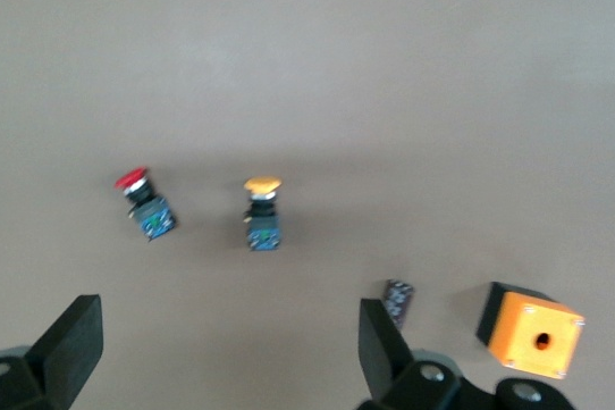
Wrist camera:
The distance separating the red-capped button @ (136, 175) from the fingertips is 14.1 inches.
